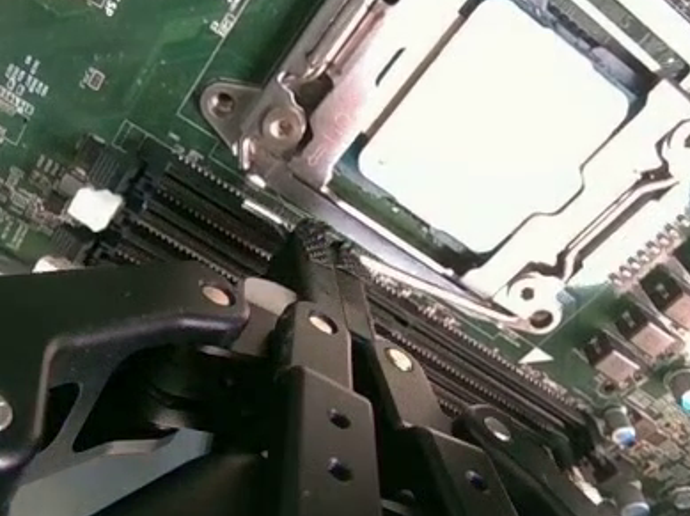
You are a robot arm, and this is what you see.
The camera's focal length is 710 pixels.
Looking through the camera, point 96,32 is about 14 cm away.
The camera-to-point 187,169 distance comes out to 16 cm.
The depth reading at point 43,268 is 15 cm.
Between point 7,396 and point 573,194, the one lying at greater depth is point 573,194.
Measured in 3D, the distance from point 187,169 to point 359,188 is 4 cm.
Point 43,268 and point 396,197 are 8 cm apart.
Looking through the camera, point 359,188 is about 16 cm away.
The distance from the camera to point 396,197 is 15 cm.
